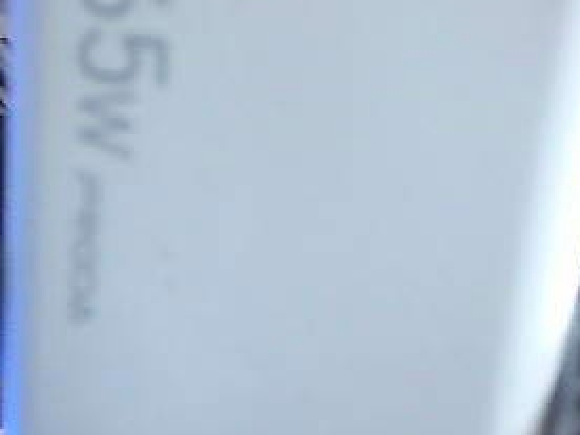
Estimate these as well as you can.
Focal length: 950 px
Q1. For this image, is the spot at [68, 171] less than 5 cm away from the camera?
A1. No

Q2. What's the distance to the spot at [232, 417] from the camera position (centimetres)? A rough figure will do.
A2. The depth is 7 cm.

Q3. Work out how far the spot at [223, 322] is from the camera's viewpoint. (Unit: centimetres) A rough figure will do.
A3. 7 cm, roughly.

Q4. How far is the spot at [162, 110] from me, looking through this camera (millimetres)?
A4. The spot at [162, 110] sits about 70 mm away.

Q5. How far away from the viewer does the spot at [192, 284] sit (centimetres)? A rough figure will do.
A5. It's about 7 cm away.

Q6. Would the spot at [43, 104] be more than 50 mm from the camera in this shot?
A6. Yes

